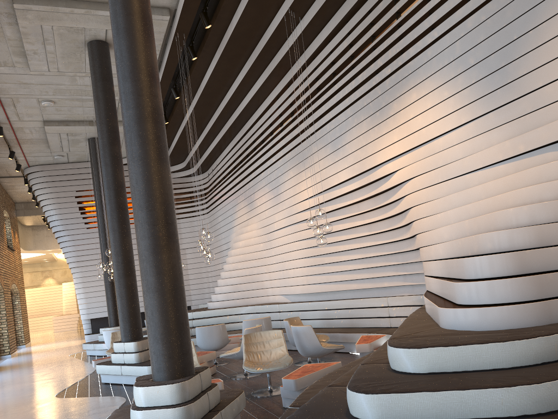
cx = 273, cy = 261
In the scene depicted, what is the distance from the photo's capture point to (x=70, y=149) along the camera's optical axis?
46.5 feet

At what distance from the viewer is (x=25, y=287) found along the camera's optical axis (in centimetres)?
3399

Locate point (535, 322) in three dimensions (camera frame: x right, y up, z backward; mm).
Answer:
(1794, -415, -3291)

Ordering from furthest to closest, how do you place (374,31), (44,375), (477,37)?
(44,375) → (374,31) → (477,37)

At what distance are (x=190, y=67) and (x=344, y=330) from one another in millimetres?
6274

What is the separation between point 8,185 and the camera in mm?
17807

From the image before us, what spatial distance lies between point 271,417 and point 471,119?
3850 millimetres

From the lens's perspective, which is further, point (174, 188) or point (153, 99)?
point (174, 188)

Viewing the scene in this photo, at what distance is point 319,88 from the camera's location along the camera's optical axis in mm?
8469

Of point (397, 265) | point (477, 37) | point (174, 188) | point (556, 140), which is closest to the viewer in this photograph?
point (556, 140)

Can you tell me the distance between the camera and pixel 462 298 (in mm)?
3659

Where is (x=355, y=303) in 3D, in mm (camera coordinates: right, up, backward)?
(1501, -758, -8778)

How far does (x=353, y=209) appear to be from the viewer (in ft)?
26.2

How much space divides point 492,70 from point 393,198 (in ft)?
7.54

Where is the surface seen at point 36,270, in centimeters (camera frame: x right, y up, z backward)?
(-1690, -63, -3431)

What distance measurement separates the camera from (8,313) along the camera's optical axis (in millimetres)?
16216

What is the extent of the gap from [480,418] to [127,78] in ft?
12.5

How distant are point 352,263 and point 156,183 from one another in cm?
507

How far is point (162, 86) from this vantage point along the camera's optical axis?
10540mm

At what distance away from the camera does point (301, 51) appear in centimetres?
854

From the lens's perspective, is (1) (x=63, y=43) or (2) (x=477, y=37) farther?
(1) (x=63, y=43)

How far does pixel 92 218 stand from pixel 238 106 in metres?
7.56
